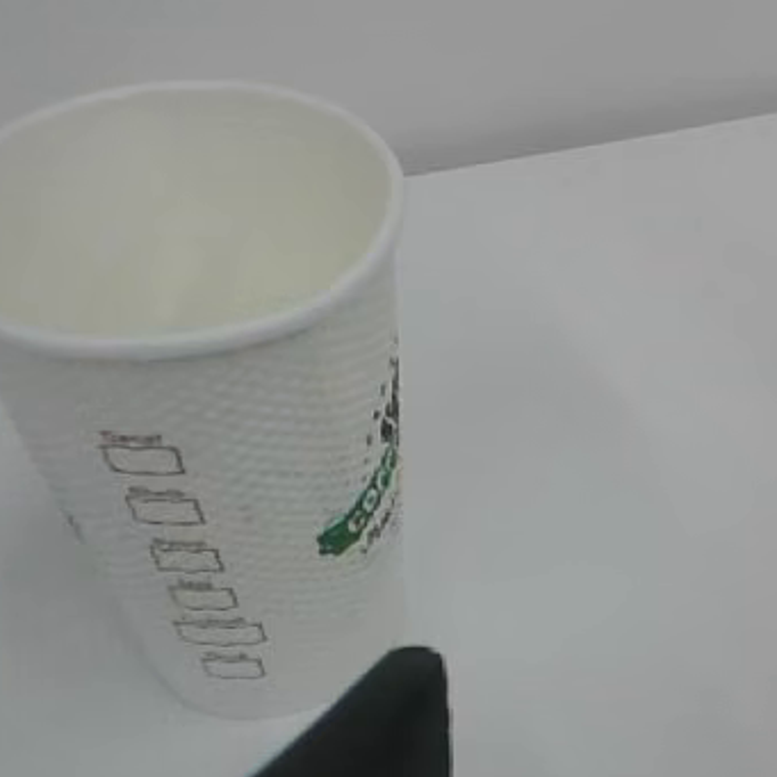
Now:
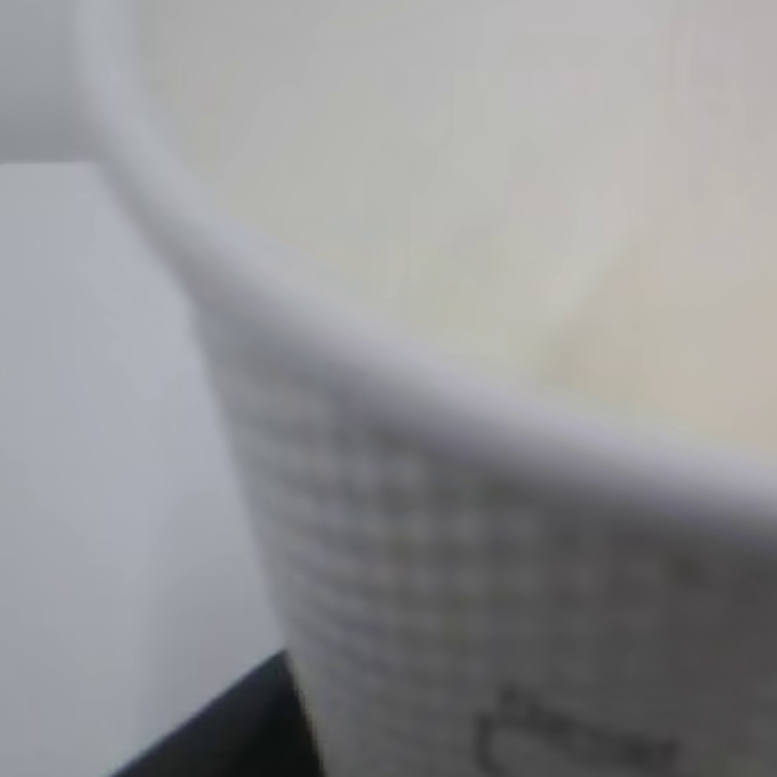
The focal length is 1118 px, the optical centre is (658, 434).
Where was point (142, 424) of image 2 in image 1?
out of view
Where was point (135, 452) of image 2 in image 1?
out of view
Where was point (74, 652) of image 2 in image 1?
out of view
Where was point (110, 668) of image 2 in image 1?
out of view
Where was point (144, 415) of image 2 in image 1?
out of view
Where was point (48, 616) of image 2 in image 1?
out of view
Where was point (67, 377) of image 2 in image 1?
out of view
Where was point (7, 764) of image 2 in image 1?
out of view
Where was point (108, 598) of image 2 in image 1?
out of view
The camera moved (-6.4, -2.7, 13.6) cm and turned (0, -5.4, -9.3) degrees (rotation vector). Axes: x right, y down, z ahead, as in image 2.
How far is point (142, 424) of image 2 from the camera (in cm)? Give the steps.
Match in image 1: out of view, so can't triangulate
Depth by eye ≈ 20.0 cm
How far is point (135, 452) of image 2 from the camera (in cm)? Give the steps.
Match in image 1: out of view, so can't triangulate
Depth by eye ≈ 19.5 cm
